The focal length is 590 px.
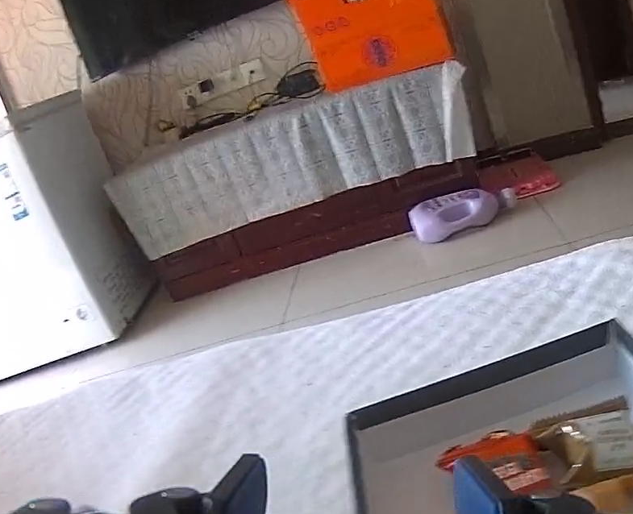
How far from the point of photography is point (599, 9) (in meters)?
2.988

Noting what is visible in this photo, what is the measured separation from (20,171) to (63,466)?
150.0 cm

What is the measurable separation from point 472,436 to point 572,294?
0.165 meters

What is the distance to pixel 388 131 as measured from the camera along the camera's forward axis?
178.4 cm

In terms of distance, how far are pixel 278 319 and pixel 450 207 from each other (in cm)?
60.4

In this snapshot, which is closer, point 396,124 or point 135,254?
point 396,124

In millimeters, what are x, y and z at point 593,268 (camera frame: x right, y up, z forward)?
(224, -6, 450)

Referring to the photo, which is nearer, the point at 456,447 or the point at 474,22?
the point at 456,447

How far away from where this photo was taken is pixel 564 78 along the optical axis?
2.031m

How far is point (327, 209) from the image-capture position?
192.5cm

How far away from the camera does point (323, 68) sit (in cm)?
177.3

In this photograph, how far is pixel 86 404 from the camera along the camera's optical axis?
1.874 feet

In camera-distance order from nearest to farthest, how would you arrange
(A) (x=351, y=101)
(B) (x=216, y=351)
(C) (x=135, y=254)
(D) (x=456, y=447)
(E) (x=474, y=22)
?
(D) (x=456, y=447), (B) (x=216, y=351), (A) (x=351, y=101), (E) (x=474, y=22), (C) (x=135, y=254)

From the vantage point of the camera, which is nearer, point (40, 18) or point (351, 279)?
point (351, 279)

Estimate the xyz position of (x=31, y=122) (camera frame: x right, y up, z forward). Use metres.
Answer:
(-0.934, 0.459, 1.778)

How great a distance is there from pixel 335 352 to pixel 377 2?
1.410 m

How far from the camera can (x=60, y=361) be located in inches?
80.56

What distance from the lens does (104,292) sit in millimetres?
1955

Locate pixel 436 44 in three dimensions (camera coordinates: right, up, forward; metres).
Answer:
(0.343, 0.633, 1.667)

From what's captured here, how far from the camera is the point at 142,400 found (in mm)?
531

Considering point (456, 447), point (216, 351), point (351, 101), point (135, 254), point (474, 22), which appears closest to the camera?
point (456, 447)

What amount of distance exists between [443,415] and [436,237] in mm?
1462

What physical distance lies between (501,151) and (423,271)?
2.507ft
